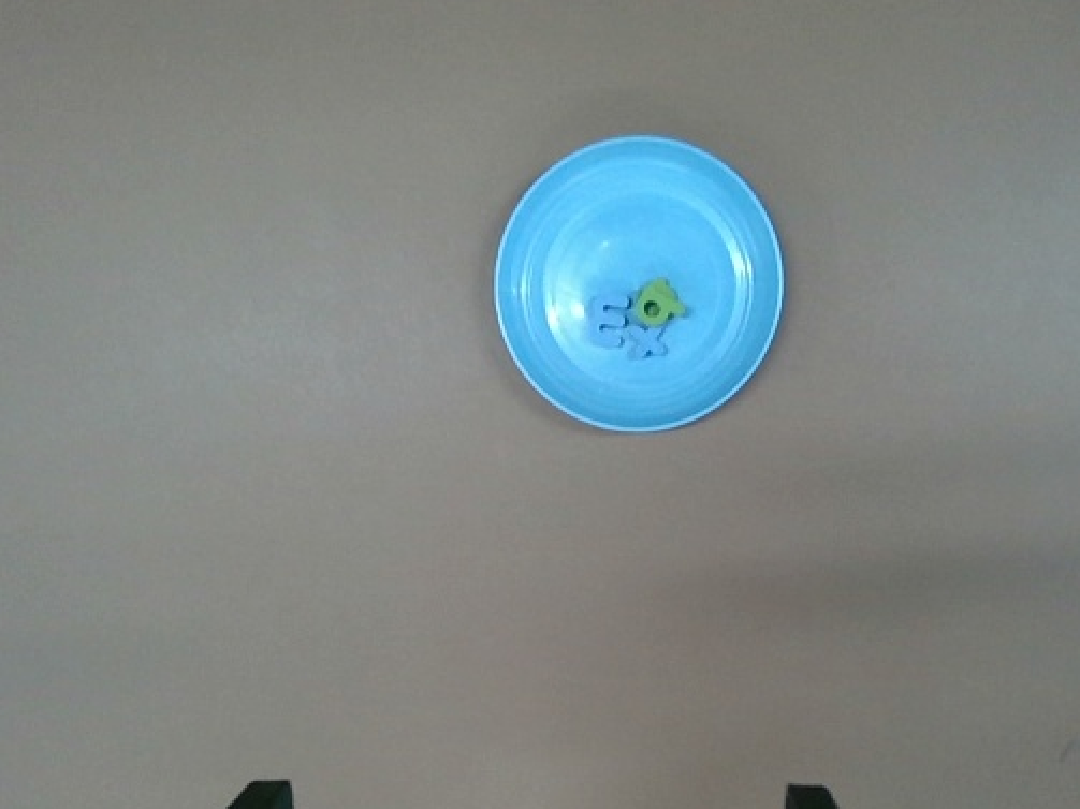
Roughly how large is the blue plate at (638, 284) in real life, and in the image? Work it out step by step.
Physical size ≈ 19.9 cm
Edge pixels: (639, 136), (639, 430)
Size in the image = 430 - 136 = 294 px
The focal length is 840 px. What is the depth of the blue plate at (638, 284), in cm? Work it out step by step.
Depth = focal length × physical size / size in the image = 840 × 19.9 / 294 = 56.9 cm
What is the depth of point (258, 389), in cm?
61.6
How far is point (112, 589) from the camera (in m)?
0.642
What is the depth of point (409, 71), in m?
0.580
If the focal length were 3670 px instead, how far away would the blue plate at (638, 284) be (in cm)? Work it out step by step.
Depth = focal length × physical size / size in the image = 3670 × 19.9 / 294 = 248.4 cm
